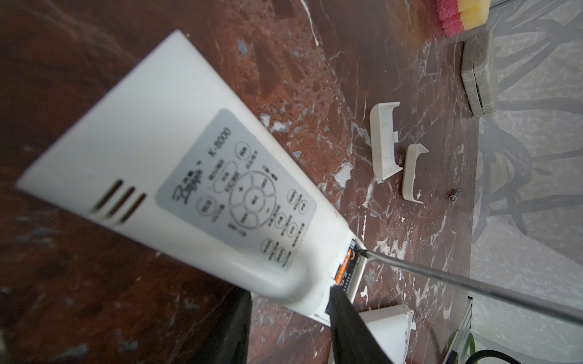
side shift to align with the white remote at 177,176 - Left by 3.2 centimetres
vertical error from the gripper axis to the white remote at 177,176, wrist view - Up by 6.2 centimetres
